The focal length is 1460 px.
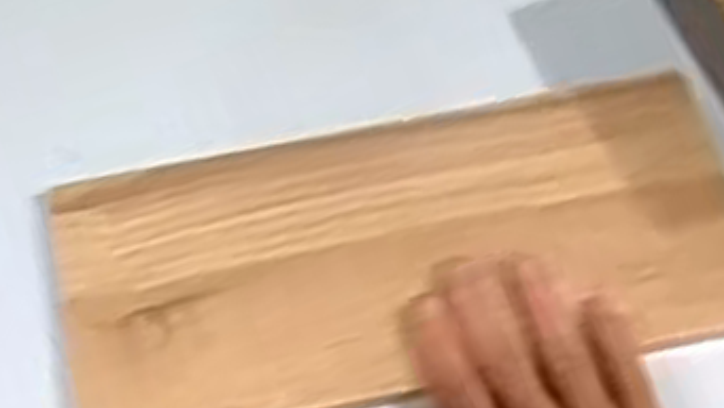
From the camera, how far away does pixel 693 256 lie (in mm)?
664

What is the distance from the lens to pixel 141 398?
0.609 metres

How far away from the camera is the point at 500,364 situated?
24.01 inches

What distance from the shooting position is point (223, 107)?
0.800 m

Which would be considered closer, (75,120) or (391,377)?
(391,377)

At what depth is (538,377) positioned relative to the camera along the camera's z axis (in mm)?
604

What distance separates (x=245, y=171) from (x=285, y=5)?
0.527ft

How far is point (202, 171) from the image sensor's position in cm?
68.0

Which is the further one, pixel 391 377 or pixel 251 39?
pixel 251 39

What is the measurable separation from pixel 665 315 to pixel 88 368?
25.0 cm

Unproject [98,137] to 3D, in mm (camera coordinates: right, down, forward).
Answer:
(-144, -36, 795)

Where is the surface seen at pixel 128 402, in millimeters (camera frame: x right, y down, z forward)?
(-97, 82, 606)

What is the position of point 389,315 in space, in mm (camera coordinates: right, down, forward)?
(11, 48, 642)

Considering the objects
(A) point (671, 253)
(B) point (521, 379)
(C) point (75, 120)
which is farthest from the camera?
(C) point (75, 120)

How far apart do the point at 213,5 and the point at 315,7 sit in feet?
0.188

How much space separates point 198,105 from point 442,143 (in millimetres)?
167

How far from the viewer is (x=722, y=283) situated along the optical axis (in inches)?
25.77

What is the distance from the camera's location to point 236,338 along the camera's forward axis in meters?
0.634

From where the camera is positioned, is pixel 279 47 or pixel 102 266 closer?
pixel 102 266

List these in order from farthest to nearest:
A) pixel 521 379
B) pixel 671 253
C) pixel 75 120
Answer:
pixel 75 120, pixel 671 253, pixel 521 379

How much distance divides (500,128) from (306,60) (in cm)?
14.4

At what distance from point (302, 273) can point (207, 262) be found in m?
0.043

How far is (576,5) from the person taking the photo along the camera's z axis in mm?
757
